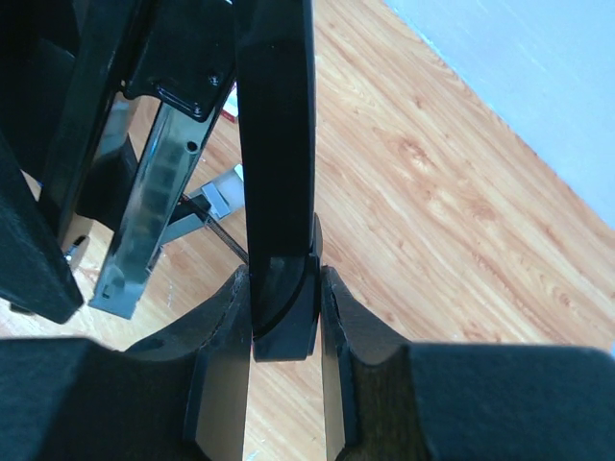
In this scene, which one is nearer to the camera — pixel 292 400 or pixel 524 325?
pixel 292 400

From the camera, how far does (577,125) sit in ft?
1.531

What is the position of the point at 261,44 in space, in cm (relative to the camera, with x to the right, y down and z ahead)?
(-1.1, -4.9, 9.9)

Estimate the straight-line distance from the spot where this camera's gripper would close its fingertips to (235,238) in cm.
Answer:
23.4

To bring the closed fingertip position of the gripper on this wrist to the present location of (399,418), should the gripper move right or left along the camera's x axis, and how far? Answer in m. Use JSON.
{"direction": "right", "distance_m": 0.016}

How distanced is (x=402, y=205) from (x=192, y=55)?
37.4cm

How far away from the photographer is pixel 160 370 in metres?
0.046

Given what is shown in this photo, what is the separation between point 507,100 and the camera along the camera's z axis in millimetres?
503

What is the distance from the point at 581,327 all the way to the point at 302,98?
536mm

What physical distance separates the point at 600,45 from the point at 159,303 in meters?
0.523

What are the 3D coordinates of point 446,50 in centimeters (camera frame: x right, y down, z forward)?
(19.5, -24.5, 51.0)

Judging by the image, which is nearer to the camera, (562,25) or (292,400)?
(292,400)

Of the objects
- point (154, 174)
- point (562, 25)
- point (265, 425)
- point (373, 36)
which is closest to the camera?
point (154, 174)

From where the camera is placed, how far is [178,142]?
0.108 meters

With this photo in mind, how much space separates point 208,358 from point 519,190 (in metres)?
0.538

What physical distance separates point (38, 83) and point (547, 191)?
58.0 cm

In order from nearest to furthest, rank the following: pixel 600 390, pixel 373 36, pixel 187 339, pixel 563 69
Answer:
1. pixel 600 390
2. pixel 187 339
3. pixel 563 69
4. pixel 373 36

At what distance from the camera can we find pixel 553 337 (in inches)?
17.98

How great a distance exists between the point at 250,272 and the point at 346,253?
285 mm

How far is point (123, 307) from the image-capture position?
146mm

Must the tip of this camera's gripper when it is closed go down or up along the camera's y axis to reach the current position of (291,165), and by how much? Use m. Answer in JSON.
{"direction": "up", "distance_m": 0.039}

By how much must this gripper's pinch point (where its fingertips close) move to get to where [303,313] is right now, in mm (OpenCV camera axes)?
(6, 11, -15)

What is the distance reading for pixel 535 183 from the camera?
0.513 metres

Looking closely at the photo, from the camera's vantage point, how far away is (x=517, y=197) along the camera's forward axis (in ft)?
1.630

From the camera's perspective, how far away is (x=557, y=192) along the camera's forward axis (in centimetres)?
52.1

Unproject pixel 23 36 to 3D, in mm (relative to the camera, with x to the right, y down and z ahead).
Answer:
(-85, -58, 112)

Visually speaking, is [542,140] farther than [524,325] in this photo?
Yes
